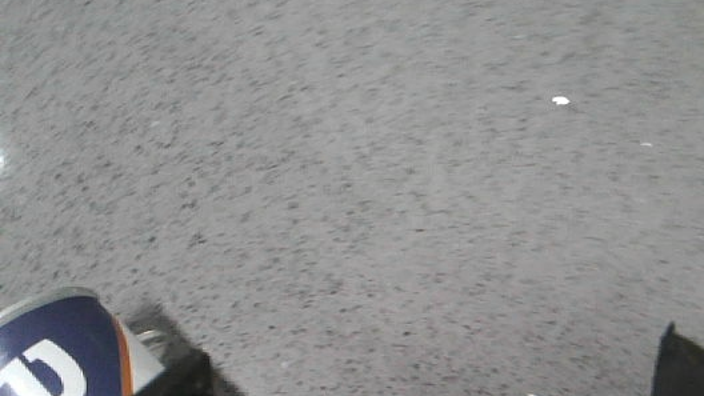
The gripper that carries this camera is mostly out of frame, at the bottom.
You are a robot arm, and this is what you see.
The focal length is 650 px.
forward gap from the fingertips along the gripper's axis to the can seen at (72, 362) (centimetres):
9.0
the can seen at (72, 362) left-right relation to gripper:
left
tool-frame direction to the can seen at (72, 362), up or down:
down
